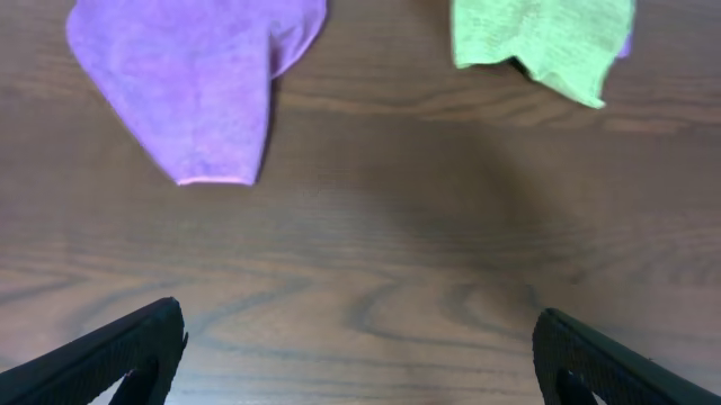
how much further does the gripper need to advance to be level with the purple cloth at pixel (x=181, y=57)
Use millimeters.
Around 343 millimeters to go.
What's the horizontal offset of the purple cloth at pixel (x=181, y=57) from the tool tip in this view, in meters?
For the purple cloth at pixel (x=181, y=57): 0.190 meters left.
